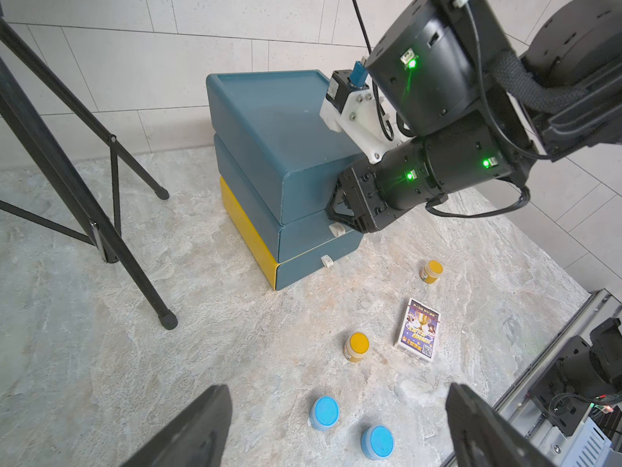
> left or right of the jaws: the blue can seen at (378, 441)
Right.
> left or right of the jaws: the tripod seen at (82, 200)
Left.
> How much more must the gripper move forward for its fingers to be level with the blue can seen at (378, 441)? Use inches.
Around 4.7 inches.
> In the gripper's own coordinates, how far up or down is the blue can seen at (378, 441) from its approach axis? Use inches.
10.0 inches down.
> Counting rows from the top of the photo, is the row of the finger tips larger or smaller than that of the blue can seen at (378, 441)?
Smaller.
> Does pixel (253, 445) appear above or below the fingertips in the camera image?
Below.
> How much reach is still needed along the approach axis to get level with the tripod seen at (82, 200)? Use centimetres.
Around 17.2 centimetres.
